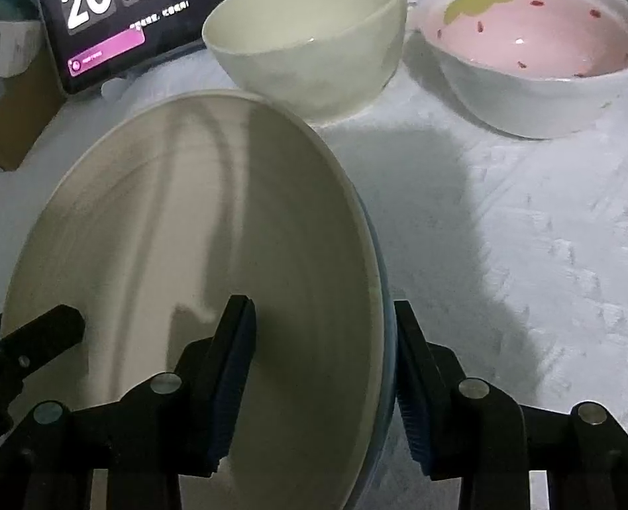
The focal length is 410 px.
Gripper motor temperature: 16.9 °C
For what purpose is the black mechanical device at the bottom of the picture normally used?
It is normally used to grasp and hold objects.

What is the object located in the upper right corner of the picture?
It is a bowl with a white exterior and a pink interior decorated with small red marks.

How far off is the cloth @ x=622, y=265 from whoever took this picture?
Approximately 135mm

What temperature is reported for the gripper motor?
The reported gripper motor temperature is 16.9 °C.

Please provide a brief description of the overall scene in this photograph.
A black gripper is positioned around the rim of a large, round, cream-coloured dish with a bluish outer side. Behind it, on a white covered surface, are a pale cream bowl and a bowl with a pink interior and red marks. Part of a dark screen is visible at the upper left.

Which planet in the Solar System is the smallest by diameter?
Mercury.

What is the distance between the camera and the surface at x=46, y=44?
Approximately 309mm

